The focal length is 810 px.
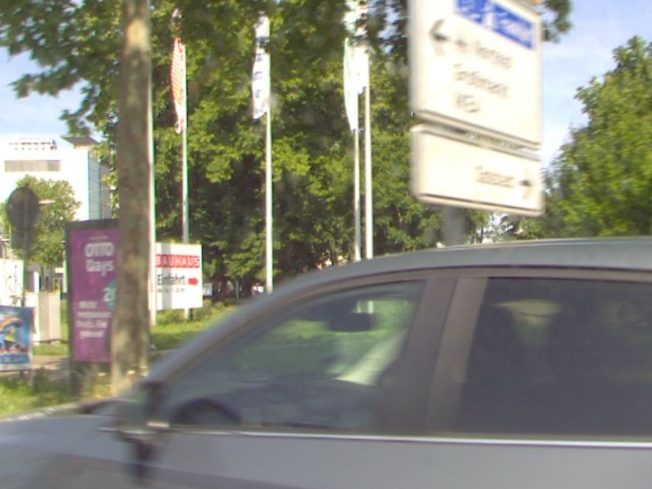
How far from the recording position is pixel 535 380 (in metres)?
2.21

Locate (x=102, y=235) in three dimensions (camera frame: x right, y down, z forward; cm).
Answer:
(-294, -10, 1093)

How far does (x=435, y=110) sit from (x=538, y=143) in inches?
66.8

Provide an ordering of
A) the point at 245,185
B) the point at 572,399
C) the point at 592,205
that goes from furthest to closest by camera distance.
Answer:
the point at 245,185 → the point at 592,205 → the point at 572,399

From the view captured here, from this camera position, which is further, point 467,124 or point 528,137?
point 528,137

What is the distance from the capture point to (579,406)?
2613 mm

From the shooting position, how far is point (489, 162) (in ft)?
20.9

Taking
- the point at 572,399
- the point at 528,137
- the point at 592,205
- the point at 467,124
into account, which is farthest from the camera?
the point at 592,205

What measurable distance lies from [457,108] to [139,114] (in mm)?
3565

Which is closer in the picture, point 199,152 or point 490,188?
point 490,188

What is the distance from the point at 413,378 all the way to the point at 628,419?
151 cm

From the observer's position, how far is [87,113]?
8805 millimetres

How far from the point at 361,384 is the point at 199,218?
49.7 m

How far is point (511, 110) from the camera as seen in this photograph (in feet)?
21.8

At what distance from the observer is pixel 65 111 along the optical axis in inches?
343

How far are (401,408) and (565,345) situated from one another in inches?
43.2

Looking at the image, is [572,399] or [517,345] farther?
[572,399]

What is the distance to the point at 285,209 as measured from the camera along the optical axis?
47669mm

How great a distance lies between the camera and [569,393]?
2658 mm

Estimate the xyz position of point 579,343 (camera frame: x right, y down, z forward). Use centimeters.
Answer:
(84, 31, 264)

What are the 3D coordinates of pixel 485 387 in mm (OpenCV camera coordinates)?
(424, 364, 2115)

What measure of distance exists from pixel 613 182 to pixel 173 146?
125ft

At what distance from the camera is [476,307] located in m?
2.07
